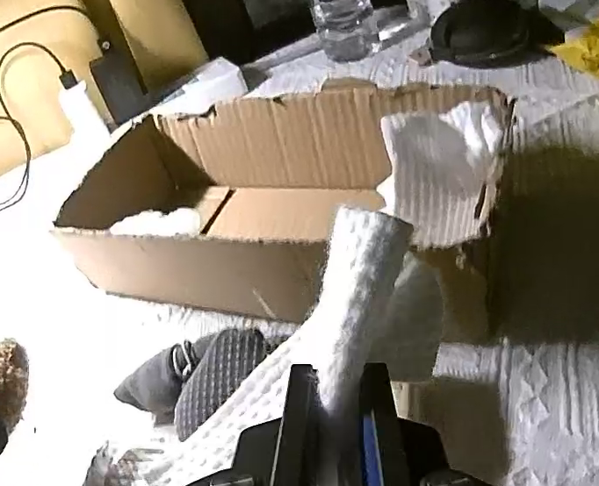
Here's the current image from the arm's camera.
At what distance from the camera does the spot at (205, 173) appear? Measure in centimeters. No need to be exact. 40 centimeters
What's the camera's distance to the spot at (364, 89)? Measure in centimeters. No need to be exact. 31 centimeters
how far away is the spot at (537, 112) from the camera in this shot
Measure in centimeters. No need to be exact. 36 centimeters
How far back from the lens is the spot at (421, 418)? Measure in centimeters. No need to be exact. 22 centimeters
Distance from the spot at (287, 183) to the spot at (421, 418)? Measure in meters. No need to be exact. 0.20 meters
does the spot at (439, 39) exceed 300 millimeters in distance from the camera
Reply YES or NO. YES
